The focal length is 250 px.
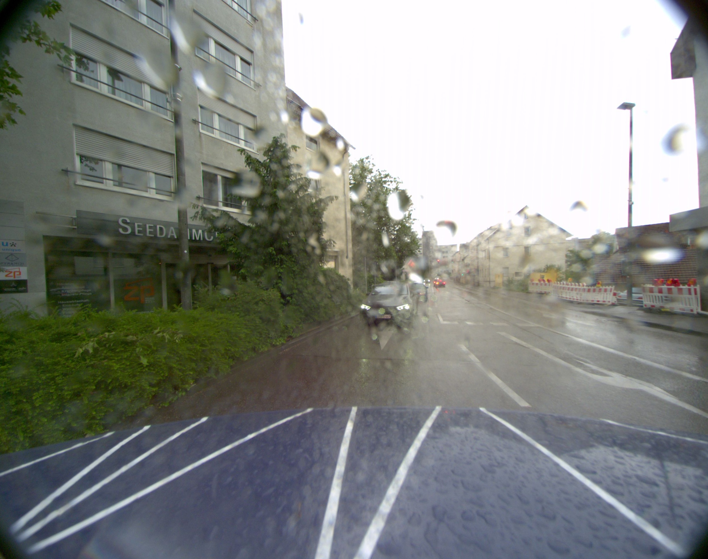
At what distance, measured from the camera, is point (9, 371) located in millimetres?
2322

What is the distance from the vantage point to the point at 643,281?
23630 millimetres

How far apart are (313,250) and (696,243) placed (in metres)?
13.9

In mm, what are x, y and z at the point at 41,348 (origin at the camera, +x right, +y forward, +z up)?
(-3412, 2701, -718)

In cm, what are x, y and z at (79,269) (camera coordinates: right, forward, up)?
(-1558, 1402, 73)

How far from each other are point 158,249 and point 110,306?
3208 millimetres

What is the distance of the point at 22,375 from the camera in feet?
7.70

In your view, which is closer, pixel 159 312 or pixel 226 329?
pixel 226 329

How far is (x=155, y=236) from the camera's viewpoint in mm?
7442

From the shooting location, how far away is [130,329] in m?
3.54

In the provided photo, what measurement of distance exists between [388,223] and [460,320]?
67.1ft

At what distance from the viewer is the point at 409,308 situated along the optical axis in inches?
349

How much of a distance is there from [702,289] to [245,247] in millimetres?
15848

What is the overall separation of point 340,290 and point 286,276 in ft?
14.8

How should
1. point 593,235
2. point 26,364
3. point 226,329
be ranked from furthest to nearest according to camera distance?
point 593,235 > point 226,329 > point 26,364

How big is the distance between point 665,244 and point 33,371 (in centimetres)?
5475

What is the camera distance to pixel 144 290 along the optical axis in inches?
379

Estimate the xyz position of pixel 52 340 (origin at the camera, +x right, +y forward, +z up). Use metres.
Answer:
(-3.44, 2.82, -0.66)

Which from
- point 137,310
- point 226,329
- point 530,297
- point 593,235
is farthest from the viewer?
point 593,235

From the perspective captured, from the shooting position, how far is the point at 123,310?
30.2ft

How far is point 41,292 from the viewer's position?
605 cm

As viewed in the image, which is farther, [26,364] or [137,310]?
[137,310]
